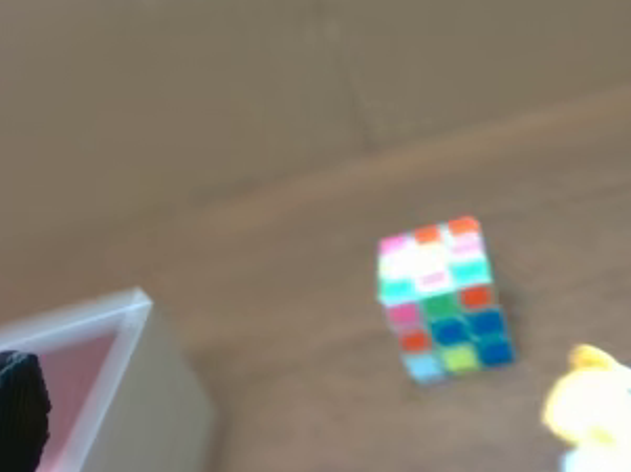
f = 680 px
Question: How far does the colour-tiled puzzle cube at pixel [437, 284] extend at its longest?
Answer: Approximately 7.9 centimeters.

